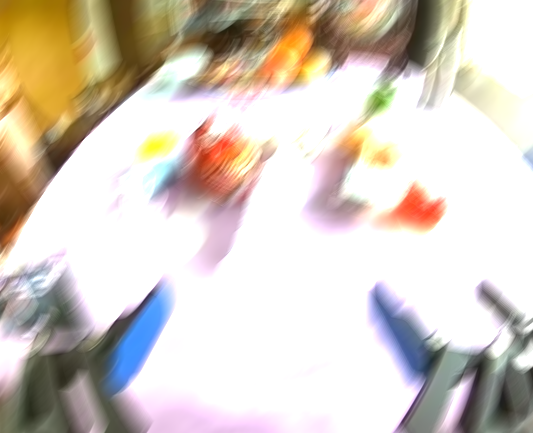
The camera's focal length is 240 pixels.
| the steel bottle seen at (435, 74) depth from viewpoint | 350 millimeters |
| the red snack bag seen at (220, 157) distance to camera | 236 millimeters |
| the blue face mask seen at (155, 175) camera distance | 260 millimeters |
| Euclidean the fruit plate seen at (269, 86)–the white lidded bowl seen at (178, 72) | 241 millimeters |
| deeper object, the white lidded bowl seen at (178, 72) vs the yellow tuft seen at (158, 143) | the white lidded bowl |
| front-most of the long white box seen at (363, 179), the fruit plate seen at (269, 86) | the long white box |
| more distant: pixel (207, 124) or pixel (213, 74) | pixel (213, 74) |
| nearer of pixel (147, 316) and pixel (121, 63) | pixel (147, 316) |
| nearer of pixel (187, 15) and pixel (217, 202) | pixel (217, 202) |
